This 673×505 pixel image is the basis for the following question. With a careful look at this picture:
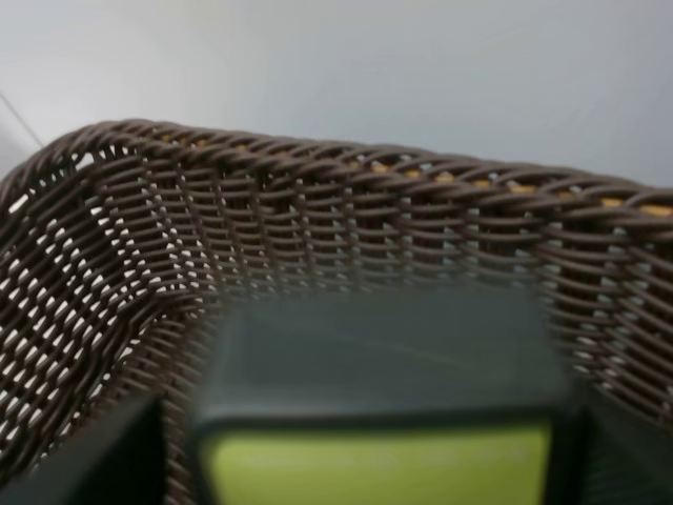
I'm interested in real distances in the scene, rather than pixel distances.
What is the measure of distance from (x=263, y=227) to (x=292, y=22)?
130 mm

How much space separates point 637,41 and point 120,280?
26.6 cm

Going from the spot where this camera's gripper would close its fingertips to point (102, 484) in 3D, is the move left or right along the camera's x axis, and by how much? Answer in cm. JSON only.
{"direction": "left", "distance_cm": 3.8}

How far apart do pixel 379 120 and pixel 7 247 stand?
20.3cm

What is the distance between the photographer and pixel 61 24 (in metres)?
0.384

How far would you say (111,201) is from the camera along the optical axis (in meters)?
0.289

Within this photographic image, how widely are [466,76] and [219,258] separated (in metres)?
0.157

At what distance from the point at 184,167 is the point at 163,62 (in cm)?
14.8

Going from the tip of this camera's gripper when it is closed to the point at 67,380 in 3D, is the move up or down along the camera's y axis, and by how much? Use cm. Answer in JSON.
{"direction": "down", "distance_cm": 2.9}

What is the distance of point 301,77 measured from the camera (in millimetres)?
361

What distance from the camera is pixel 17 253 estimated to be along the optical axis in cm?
27.1

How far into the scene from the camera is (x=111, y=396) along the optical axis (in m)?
0.302

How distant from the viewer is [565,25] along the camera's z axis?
0.978 ft

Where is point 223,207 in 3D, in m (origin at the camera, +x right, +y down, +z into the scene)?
(-0.049, -0.019, 0.270)

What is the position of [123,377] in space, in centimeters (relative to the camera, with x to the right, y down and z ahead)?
(-10.3, 5.9, 30.7)

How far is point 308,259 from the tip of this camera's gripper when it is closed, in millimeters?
154

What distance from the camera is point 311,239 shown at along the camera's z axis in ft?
0.857

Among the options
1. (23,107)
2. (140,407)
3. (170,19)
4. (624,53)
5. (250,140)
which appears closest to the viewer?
(140,407)

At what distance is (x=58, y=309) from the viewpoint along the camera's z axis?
0.960ft

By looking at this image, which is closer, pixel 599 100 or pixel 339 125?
pixel 599 100

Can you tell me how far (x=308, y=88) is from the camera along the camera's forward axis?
1.201ft

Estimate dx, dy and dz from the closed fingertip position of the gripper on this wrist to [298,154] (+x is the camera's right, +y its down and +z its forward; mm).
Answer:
(-18, -67, 115)

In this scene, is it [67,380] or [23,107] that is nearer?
[67,380]

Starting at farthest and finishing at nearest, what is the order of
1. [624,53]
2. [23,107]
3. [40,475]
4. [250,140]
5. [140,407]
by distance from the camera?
[23,107]
[624,53]
[250,140]
[140,407]
[40,475]

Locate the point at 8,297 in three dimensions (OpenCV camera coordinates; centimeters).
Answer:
(-13.9, 1.8, 27.2)

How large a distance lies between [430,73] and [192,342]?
18.3cm
